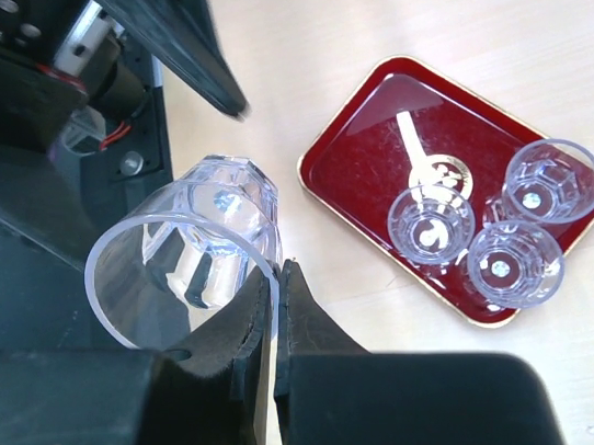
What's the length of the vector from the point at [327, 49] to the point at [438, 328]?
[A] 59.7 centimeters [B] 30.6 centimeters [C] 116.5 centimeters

B

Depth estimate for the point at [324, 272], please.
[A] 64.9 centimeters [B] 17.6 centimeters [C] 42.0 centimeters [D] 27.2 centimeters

C

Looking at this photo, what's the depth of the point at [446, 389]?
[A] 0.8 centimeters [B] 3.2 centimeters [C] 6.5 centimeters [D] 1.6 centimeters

B

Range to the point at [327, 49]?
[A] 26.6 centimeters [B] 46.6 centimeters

B

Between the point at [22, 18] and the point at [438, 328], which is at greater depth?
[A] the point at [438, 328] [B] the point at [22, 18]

A

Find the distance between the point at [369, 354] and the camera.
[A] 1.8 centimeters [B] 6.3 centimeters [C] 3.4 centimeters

C

